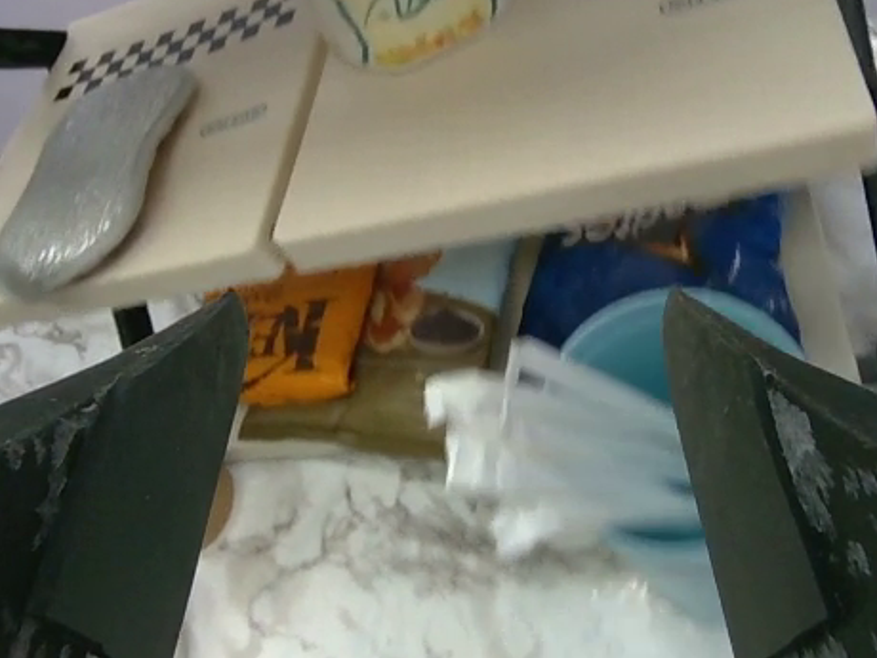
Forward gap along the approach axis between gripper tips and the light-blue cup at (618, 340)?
9.1 centimetres

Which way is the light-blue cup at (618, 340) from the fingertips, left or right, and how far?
6.7 centimetres to the right

